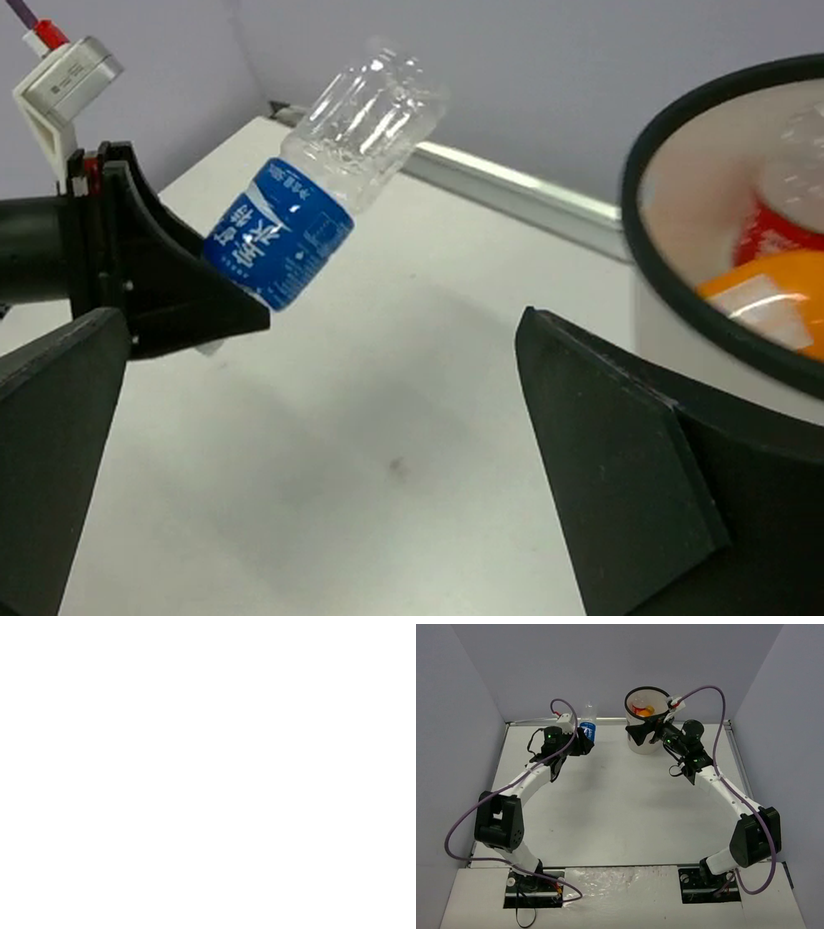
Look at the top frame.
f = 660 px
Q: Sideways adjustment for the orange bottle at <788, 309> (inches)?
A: 8.0 in right, approximately.
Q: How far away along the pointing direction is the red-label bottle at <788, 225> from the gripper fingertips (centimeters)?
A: Close to 12.5 cm.
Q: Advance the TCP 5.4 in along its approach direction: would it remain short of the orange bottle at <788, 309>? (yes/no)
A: No.
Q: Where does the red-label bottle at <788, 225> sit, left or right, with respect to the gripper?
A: Right!
